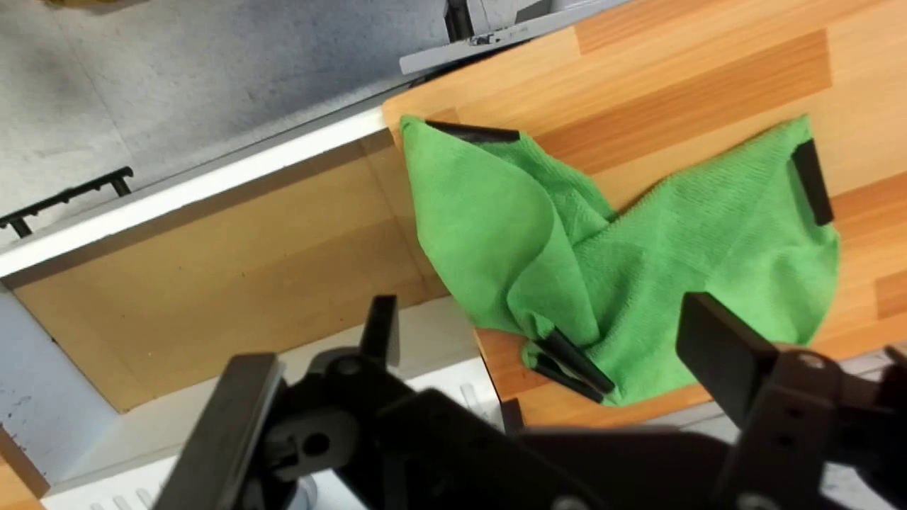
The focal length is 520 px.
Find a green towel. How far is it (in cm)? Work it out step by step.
Location: (549, 263)
Opposite edges: (430, 260), (838, 261)
Size in the image = sqrt((838 - 430)**2 + (261 - 260)**2) = 408 px
True size ~ 23.1 cm
Distance = focal length * true size / size in the image = 520 * 23.1 / 408 = 29.4 cm
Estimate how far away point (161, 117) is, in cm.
84.2
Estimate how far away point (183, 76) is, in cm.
82.0
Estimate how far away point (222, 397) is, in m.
0.099
